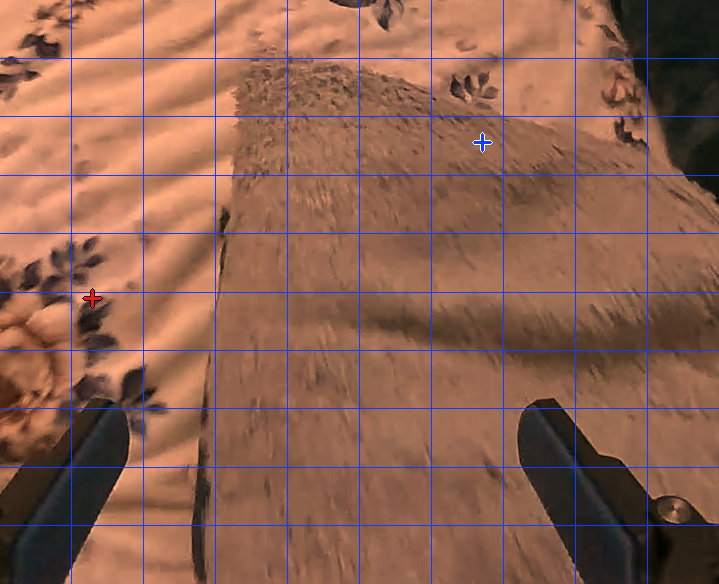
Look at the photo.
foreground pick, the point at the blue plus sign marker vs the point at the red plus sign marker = point at the blue plus sign marker
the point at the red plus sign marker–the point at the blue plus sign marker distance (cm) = 25.4
